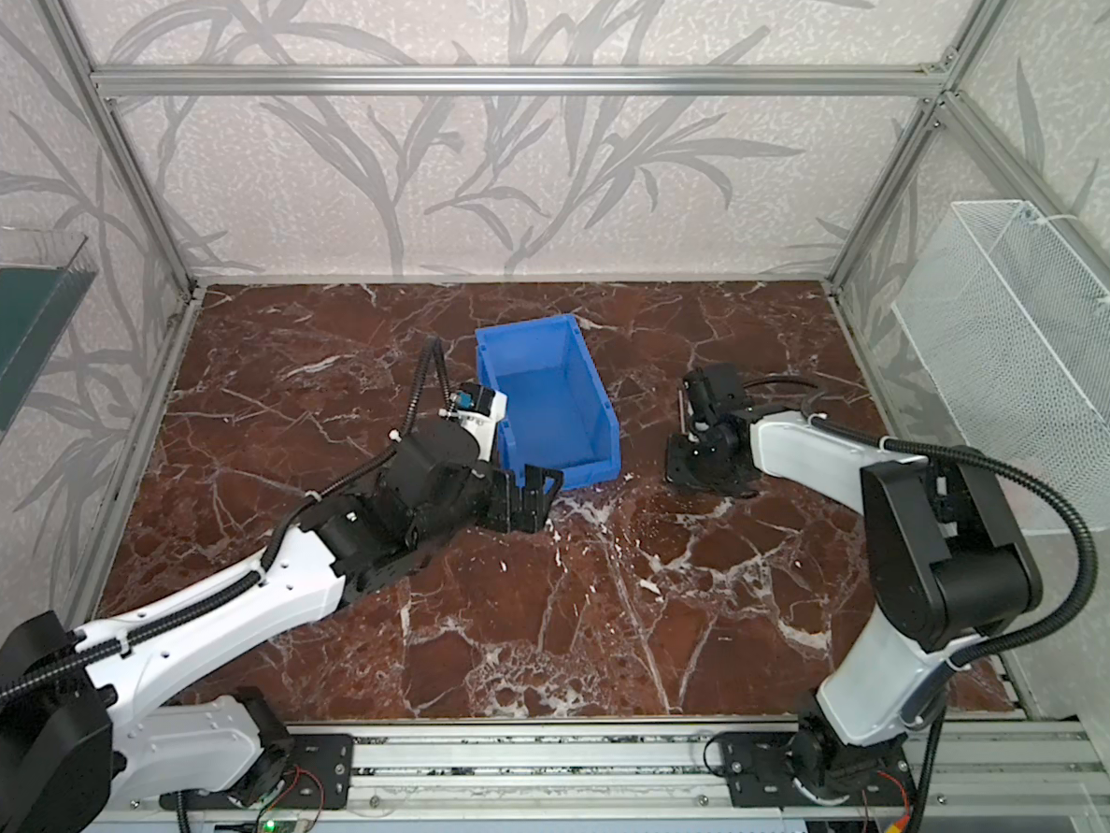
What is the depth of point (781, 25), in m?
0.932
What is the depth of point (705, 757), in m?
0.745
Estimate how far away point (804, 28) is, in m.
0.938
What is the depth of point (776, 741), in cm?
76.5
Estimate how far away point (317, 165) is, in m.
1.096
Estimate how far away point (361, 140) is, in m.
1.060
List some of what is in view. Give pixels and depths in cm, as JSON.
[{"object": "green circuit board", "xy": [285, 828], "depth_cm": 71.3}, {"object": "aluminium frame horizontal bar", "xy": [883, 80], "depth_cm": 95.6}]
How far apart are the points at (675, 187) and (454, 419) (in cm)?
66.1
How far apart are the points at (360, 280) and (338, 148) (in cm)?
25.9
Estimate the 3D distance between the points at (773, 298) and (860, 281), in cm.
16.5
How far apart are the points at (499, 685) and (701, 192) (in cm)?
81.0
